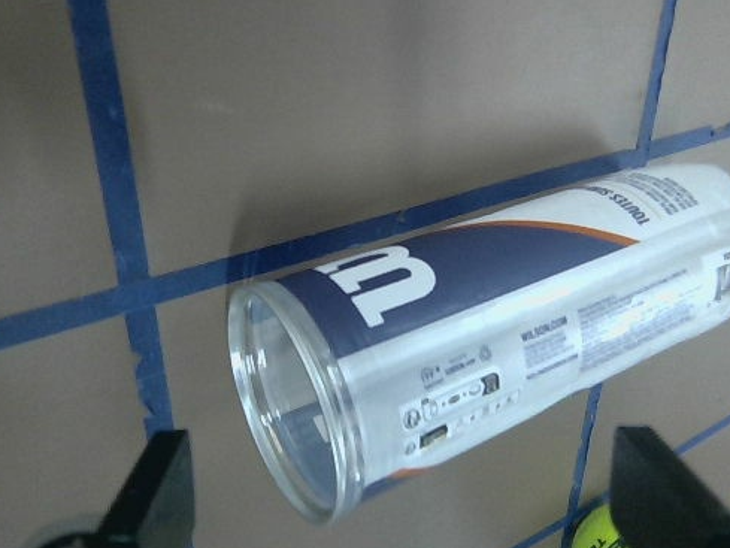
If you stretched a string from the spot at [438, 212] straight to the spot at [627, 164], how long would it be (cm)? Roughly is fine. Tell me briefly. Close to 11 centimeters.
60 centimeters — is the spot at [527, 130] closer than that to the camera? Yes
The spot at [627, 164] — depth (cm)? Roughly is fine. Answer in a sentence. It's about 33 centimeters away.
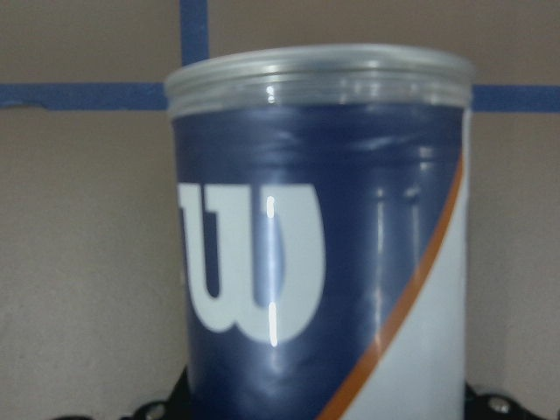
If you stretched a string from the spot at [140, 139] straight to the spot at [395, 189], how long would it be (cm)? Roughly is fine. Tell me briefly. Close to 10 centimeters.
20 centimeters — is the spot at [233, 302] closer than that to the camera? Yes
The spot at [395, 189] — depth (cm)? Roughly is fine. Answer in a sentence. It's about 8 centimeters away.
